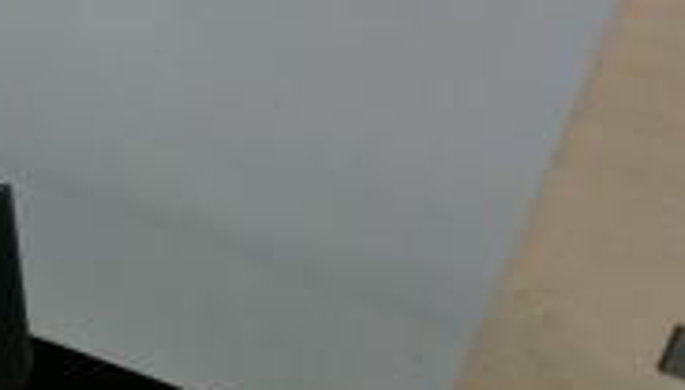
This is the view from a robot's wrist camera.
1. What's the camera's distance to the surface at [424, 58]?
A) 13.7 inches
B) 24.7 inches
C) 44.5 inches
A) 13.7 inches
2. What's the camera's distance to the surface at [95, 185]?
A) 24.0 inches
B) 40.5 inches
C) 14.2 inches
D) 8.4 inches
C) 14.2 inches
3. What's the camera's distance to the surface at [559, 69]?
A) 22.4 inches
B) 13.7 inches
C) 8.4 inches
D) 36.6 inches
B) 13.7 inches
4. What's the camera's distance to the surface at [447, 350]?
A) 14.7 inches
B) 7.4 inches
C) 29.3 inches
A) 14.7 inches
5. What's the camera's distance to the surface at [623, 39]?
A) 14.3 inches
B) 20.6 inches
A) 14.3 inches
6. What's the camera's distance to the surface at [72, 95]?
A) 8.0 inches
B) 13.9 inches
B) 13.9 inches
